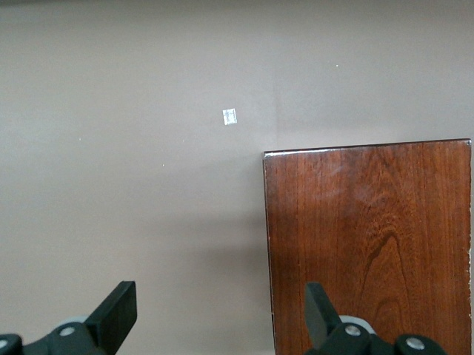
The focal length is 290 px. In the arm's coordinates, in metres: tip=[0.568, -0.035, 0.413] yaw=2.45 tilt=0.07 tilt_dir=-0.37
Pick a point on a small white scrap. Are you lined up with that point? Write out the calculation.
Small white scrap: pixel (229, 115)
Spot straight below the gripper: (248, 188)
Offset right in the image ≈ -0.034 m
Offset up in the image ≈ 0.147 m
Image right, in the arm's axes = (cos(yaw), sin(yaw)) = (cos(2.45), sin(2.45)) = (-0.770, 0.638)
Image up, in the arm's axes = (-sin(yaw), cos(yaw)) = (-0.638, -0.770)
Move = offset right × image right + offset up × image up = -0.034 × (-0.770, 0.638) + 0.147 × (-0.638, -0.770) = (-0.068, -0.135) m
New position = tip + move = (0.568, -0.035) + (-0.068, -0.135) = (0.500, -0.170) m
Length of the move = √((-0.068)² + (-0.135)²) = 0.151 m
Lined up (within 0.02 m)? 0.151 ≥ 0.02, so no
